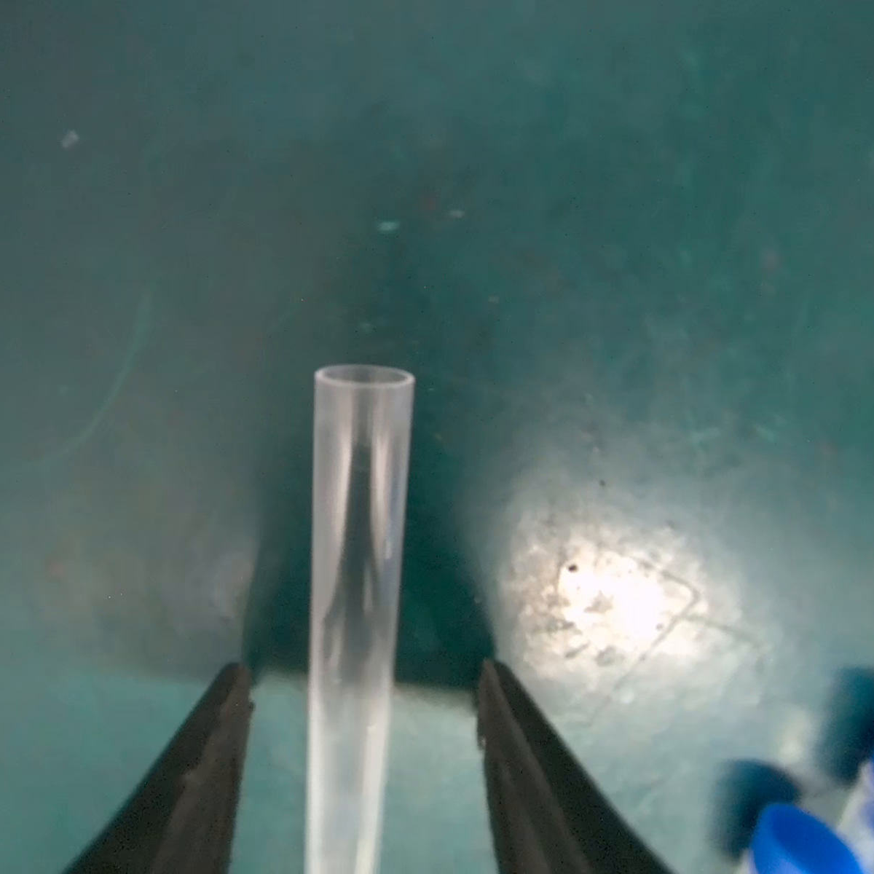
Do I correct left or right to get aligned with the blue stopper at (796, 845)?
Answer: right
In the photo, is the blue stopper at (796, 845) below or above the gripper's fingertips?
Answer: below
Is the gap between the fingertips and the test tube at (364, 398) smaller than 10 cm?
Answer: yes
